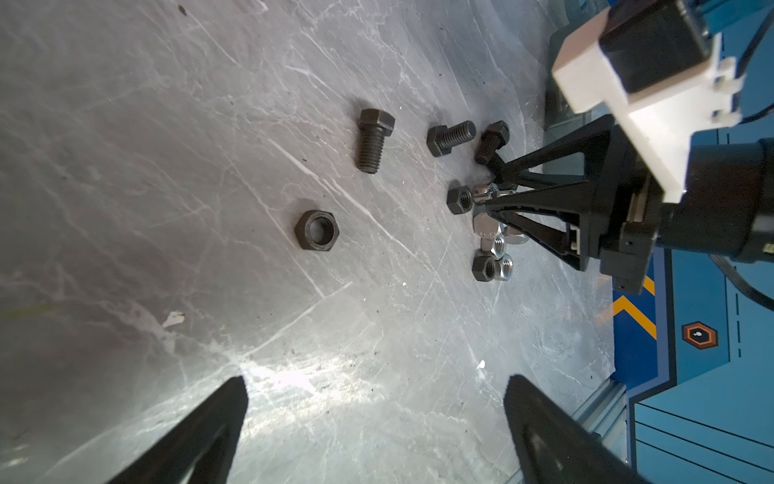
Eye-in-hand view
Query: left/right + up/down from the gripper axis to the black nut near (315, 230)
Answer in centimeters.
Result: left by 3 cm; up by 2 cm
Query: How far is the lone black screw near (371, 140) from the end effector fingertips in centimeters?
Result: approx. 13 cm
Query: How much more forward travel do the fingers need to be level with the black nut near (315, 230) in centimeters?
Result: approx. 8 cm
